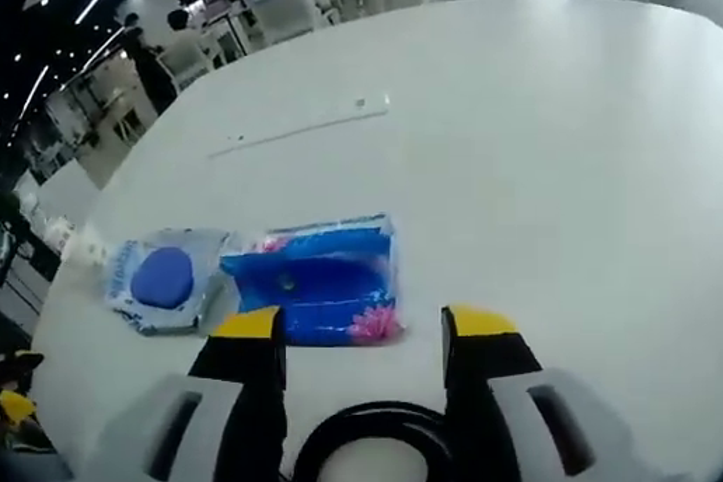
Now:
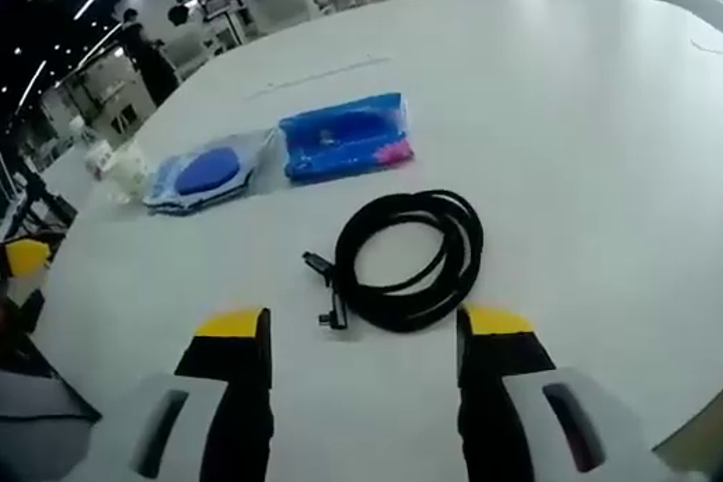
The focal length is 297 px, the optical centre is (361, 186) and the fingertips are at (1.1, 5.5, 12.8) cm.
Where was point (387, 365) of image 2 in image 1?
out of view
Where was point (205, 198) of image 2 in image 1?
[158, 322]
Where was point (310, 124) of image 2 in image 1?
[264, 266]
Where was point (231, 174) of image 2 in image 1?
[185, 295]
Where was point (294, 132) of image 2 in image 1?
[244, 273]
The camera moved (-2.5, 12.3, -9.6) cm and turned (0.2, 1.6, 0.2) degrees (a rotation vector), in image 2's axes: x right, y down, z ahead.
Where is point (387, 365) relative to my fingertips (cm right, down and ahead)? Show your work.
Same point in image 1: out of view, so can't triangulate
Depth by eye ≈ 15.3 cm
Right of the camera ≈ 1.6 cm
Down from the camera ≈ 10.6 cm
Offset = (right, down, depth) - fingertips = (1.6, 10.6, 15.3) - (1.1, 5.5, 12.8) = (0.5, 5.1, 2.5) cm
Between the fingers? no
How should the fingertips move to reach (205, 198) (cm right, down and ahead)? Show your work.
Same point in image 1: (158, 322)
Lens distortion: too large to triangulate
Depth by eye ≈ 31.0 cm
Right of the camera ≈ -18.1 cm
Down from the camera ≈ 1.4 cm
Offset = (right, down, depth) - fingertips = (-18.1, 1.4, 31.0) - (1.1, 5.5, 12.8) = (-19.2, -4.1, 18.2) cm
Between the fingers? no
